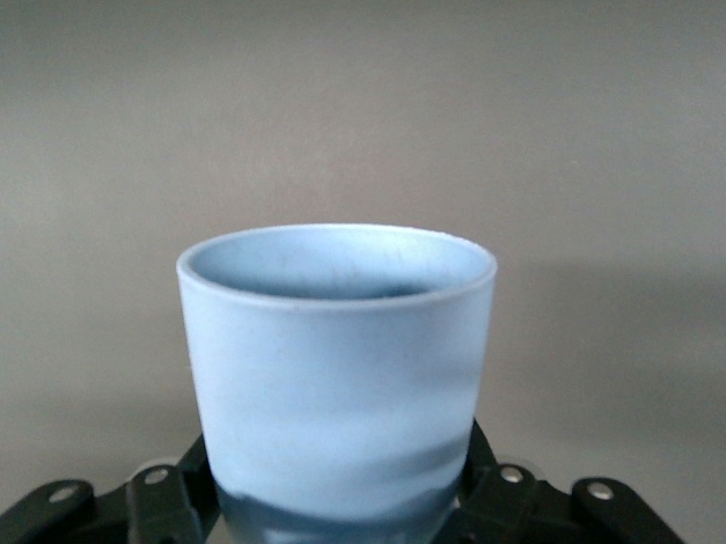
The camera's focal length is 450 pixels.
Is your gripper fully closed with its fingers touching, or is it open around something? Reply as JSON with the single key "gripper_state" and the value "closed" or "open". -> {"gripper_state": "open"}
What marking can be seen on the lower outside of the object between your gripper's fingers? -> There are darker, wavy bluish-grey bands across its lower part.
Checking: how far is the cup at column 337, row 376 from my camera right now? A rough figure will do. Reply in plain English. -> The camera is 4 in from the cup at column 337, row 376.
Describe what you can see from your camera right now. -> A pale blue cup with a round open top stands between the black fingers of my gripper. Silvery screws or bolts are visible on the black parts on both sides. Behind it is a plain greyish surface with soft shadows.
In this picture, how far from the camera is the point at column 569, row 118? A rough figure will do. Reply in plain English. -> 11 in from the camera.
